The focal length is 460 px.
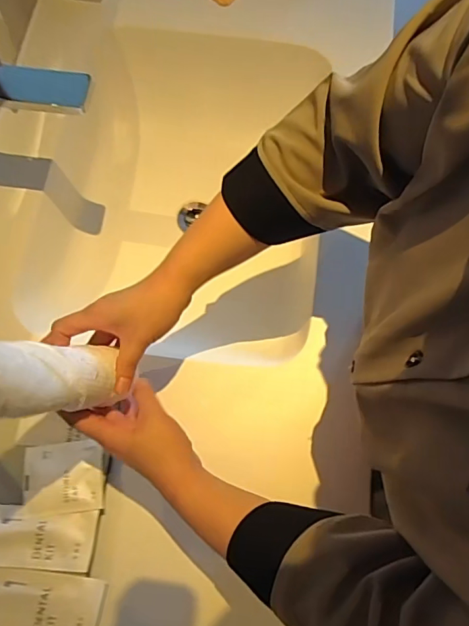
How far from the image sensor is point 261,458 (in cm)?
53.4

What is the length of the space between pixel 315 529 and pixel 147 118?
25.22 inches

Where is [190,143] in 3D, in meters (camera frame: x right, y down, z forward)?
(-0.070, -0.273, 0.748)

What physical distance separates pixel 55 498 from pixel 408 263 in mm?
424

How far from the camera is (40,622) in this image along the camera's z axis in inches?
18.25

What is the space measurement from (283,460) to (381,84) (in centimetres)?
39.7

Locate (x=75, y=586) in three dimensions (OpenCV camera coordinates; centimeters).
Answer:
(-15.8, 27.3, 47.2)

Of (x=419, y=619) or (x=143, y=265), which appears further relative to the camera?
(x=143, y=265)

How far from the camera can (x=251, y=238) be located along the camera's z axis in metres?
0.418

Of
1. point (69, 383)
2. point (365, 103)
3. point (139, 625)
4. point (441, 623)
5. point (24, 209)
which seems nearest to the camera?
point (441, 623)

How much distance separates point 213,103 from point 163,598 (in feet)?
2.215

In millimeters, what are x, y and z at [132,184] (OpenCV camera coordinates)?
(-163, -206, 751)

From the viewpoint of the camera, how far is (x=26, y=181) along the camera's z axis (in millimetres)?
689

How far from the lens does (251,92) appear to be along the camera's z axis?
0.716 m

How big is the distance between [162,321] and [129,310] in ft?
0.100

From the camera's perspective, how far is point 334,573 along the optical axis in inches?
12.86

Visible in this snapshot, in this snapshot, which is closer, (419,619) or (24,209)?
(419,619)

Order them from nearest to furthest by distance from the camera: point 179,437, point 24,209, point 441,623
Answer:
point 441,623
point 179,437
point 24,209

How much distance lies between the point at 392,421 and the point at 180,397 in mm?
289

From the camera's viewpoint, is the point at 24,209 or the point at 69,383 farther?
the point at 24,209

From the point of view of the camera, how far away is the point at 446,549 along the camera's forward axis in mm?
285

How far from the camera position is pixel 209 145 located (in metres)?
0.748

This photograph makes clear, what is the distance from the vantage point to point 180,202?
0.761 m
